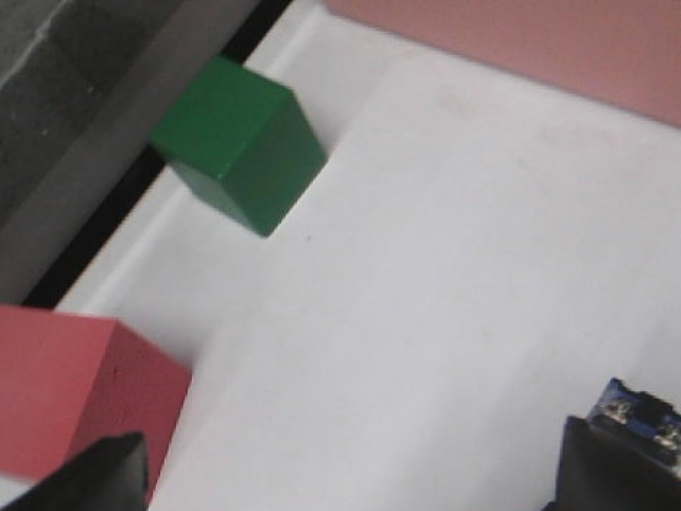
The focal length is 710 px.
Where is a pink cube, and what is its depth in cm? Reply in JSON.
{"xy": [51, 381], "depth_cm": 25.3}
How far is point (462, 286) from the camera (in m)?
0.290
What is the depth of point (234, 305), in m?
0.317
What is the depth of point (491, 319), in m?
0.281
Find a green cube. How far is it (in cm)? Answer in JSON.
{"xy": [237, 137], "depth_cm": 29.0}
